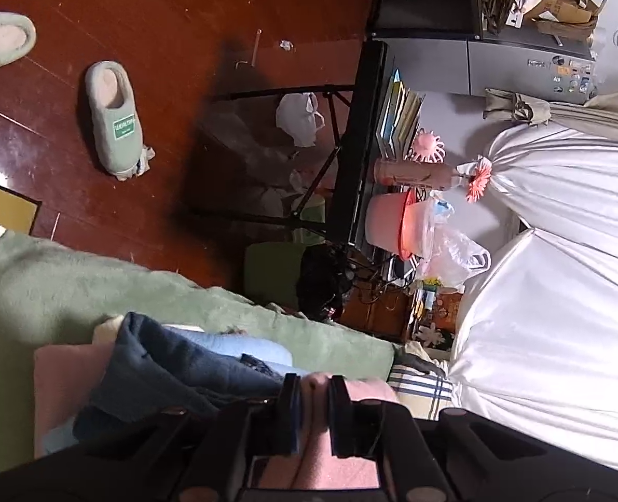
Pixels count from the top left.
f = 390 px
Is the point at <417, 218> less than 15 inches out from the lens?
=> No.
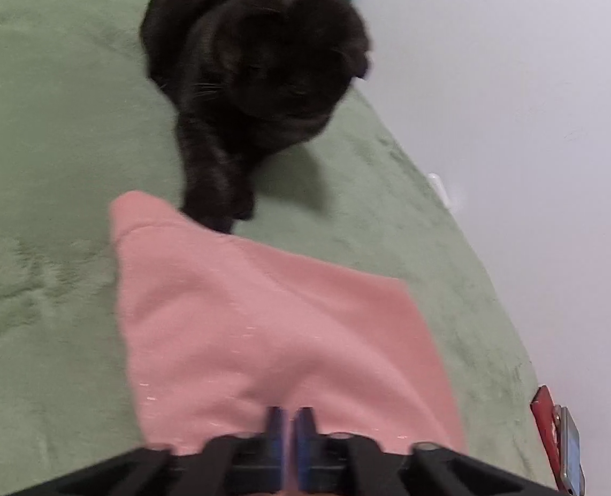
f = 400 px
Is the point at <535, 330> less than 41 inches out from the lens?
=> Yes.
